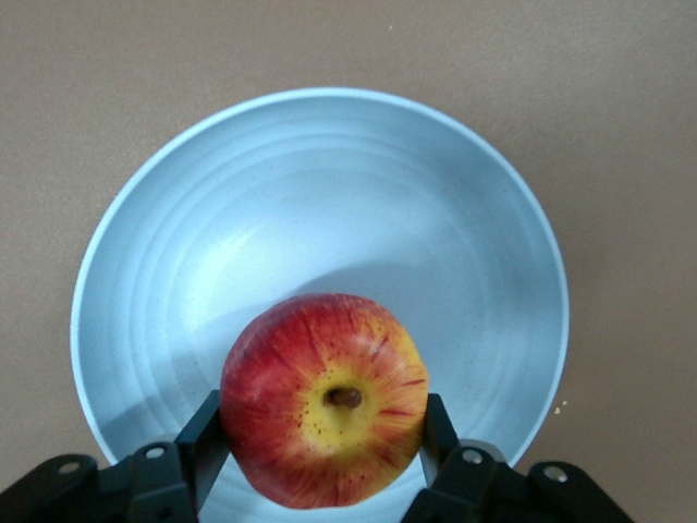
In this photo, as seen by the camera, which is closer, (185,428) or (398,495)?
(185,428)

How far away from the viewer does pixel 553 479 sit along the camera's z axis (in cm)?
10.1

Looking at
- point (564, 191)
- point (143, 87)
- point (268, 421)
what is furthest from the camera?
point (564, 191)

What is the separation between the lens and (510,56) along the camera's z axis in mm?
185

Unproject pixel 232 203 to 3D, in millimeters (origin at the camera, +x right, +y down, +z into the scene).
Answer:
(-49, -26, 173)

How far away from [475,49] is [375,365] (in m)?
0.143

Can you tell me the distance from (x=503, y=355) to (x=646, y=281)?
9.0cm

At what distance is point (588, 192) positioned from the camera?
20.1 cm

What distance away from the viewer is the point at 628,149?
0.200 m

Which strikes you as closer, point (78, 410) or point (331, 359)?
point (331, 359)

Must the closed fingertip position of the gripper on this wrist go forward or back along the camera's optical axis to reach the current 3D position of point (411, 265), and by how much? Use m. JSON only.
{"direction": "forward", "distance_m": 0.025}

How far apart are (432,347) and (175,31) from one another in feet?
0.564

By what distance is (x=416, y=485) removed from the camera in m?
0.200

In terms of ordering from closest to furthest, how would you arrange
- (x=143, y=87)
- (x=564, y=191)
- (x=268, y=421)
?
1. (x=268, y=421)
2. (x=143, y=87)
3. (x=564, y=191)

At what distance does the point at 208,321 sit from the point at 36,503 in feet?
0.317

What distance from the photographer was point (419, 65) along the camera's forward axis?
18.1cm

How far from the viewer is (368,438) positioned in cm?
12.9

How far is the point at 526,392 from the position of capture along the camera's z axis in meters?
0.191

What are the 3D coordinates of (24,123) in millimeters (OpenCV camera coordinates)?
(-129, -56, 165)

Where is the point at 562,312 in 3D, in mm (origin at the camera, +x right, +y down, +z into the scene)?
(90, 20, 180)

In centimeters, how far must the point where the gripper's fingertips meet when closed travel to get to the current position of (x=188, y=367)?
6.6

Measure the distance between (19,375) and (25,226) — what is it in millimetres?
66

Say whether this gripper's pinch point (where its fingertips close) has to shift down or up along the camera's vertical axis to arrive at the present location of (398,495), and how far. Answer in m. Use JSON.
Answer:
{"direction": "down", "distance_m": 0.047}

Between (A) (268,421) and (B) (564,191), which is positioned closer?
(A) (268,421)

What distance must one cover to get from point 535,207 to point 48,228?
0.200 m

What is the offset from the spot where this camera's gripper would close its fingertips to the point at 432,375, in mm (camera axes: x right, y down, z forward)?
(48, -11, 34)

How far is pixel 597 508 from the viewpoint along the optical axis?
0.302ft
